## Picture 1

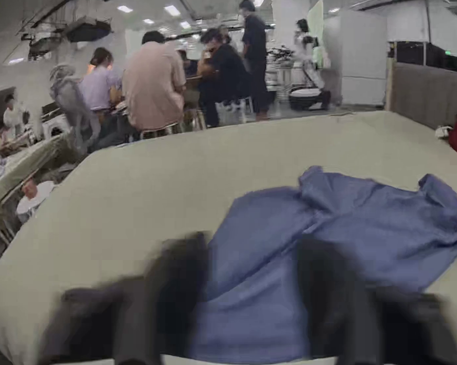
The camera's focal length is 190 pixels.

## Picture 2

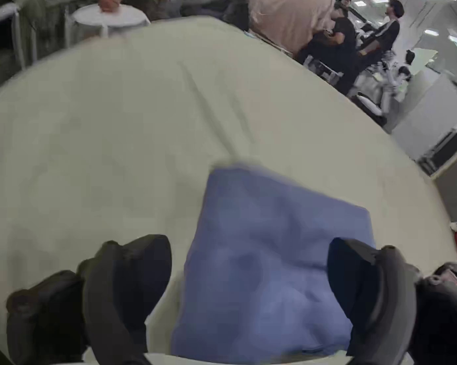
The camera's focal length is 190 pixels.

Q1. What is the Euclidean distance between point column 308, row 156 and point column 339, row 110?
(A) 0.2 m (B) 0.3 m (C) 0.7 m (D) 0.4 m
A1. (D) 0.4 m

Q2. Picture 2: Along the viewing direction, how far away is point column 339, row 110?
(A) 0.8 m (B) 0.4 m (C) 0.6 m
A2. (C) 0.6 m

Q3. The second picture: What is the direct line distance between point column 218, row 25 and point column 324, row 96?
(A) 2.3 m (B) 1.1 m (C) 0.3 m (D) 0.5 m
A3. (D) 0.5 m

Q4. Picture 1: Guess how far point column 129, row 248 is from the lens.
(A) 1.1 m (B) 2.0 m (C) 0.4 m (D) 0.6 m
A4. (C) 0.4 m

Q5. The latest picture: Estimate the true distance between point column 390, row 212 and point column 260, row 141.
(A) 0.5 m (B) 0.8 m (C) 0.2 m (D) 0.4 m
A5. (D) 0.4 m

